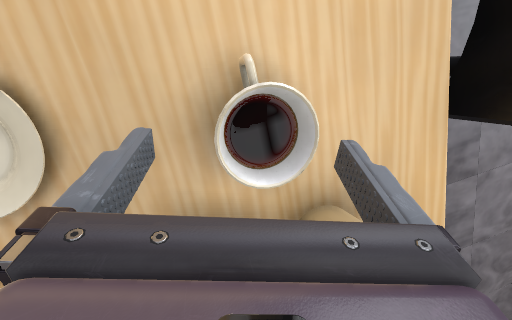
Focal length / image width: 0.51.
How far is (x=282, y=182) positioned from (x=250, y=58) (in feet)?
0.364

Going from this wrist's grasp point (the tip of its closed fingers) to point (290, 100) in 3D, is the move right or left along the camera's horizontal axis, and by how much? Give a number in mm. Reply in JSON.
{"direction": "right", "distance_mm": 36}

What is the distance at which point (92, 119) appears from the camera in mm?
257

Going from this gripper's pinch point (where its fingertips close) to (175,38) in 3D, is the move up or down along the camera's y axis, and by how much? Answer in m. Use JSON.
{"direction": "up", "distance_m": 0.107}

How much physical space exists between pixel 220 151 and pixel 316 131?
8.7 cm

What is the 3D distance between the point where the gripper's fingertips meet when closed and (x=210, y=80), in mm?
137

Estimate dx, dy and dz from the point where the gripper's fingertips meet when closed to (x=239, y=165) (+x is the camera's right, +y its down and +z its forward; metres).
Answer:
(-0.011, 0.012, 0.091)

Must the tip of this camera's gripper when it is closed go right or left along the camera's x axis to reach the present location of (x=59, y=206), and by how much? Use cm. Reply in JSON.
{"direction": "left", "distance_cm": 6.3}

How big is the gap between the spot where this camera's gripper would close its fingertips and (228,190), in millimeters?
156

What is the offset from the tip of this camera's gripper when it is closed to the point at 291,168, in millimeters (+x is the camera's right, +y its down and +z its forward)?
(39, 15, 91)

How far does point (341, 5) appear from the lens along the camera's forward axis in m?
0.280

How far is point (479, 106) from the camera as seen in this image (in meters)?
0.372

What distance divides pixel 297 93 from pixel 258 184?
0.086 m

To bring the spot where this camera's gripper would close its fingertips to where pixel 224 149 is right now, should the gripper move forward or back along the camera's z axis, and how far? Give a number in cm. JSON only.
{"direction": "forward", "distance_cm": 7.7}

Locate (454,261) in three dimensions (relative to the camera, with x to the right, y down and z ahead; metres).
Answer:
(0.052, 0.026, 0.070)

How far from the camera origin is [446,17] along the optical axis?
311 millimetres

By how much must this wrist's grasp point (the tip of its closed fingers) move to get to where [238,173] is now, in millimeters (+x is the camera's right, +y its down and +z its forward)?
(-11, 19, 78)

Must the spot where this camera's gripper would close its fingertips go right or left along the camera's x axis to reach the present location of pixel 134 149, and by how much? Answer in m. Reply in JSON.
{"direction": "left", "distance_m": 0.054}

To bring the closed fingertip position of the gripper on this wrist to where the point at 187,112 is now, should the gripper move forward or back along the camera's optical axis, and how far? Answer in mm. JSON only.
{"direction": "forward", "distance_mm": 112}

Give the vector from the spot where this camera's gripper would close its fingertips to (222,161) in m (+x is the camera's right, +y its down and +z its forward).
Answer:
(-0.023, 0.008, 0.064)
